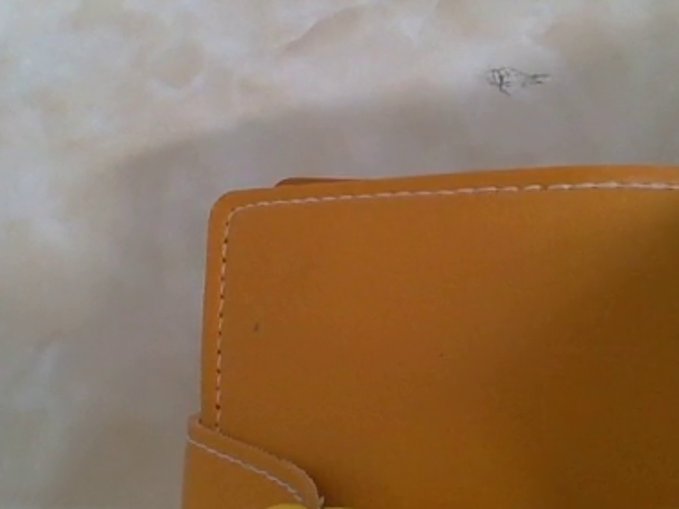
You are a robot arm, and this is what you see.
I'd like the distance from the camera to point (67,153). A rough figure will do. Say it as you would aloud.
sixteen centimetres
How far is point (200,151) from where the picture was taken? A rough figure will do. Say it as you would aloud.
sixteen centimetres
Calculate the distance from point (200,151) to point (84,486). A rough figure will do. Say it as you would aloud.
eight centimetres
